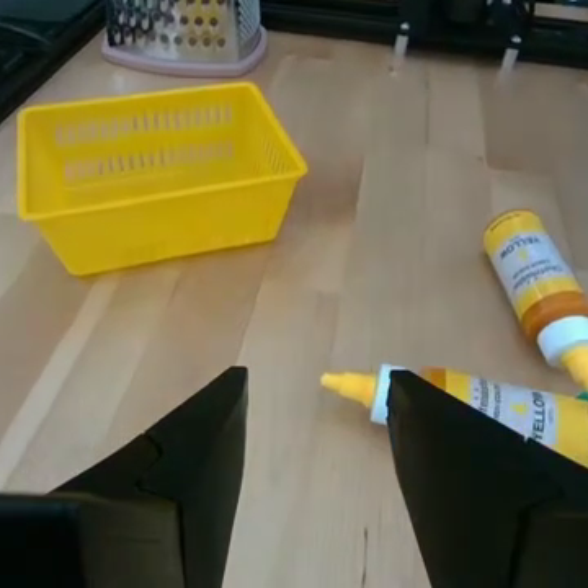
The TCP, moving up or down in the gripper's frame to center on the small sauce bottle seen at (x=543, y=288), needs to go 3.3 centimeters down.
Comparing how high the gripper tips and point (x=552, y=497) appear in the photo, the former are higher.
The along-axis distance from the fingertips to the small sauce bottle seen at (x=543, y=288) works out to 16.4 centimeters.
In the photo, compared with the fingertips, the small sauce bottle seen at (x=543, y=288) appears higher.
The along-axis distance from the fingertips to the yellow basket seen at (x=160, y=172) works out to 28.2 centimeters.
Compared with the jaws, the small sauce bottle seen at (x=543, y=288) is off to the right.
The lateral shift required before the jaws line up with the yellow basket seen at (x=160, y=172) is 8.5 centimeters left.
